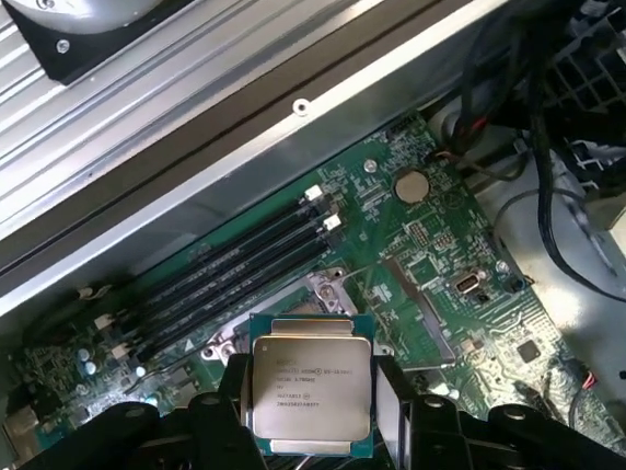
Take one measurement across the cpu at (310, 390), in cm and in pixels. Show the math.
Actual size ≈ 4.4 cm
Endpoints: (310, 318), (310, 454)
Size in the image = 454 - 318 = 136 px
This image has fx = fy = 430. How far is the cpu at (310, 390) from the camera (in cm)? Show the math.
Depth = focal length × actual size / size in the image = 430 × 4.4 / 136 = 13.9 cm
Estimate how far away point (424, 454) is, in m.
0.082
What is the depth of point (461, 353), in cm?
26.3
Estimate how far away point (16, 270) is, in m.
0.123
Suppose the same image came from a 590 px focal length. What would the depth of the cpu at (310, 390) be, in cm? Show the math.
Depth = focal length × actual size / size in the image = 590 × 4.4 / 136 = 19.1 cm
